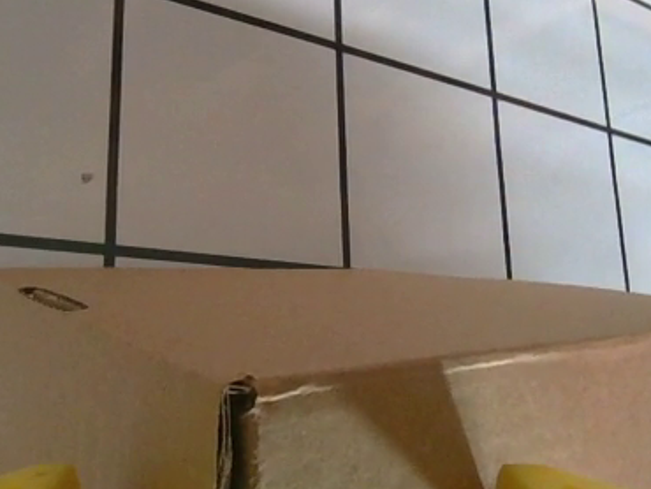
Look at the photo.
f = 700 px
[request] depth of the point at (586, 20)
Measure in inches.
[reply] 16.9 in.
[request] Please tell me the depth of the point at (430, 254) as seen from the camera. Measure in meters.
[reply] 0.317 m.
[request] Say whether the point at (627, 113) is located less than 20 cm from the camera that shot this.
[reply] No.
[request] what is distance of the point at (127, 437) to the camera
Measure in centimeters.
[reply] 9.3 cm.
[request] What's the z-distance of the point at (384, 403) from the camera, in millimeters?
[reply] 84 mm.
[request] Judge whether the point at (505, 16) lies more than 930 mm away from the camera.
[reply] No.
